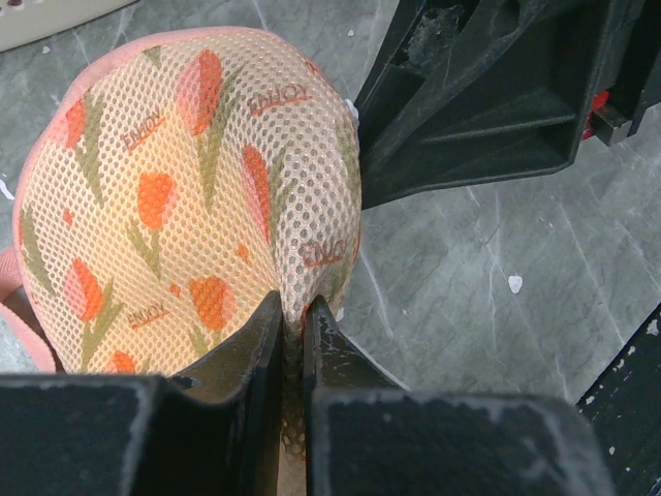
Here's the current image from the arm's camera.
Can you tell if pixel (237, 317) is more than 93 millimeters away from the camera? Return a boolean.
true
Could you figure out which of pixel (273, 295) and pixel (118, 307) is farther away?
pixel (118, 307)
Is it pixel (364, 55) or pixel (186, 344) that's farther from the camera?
pixel (364, 55)
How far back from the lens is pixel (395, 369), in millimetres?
249 millimeters
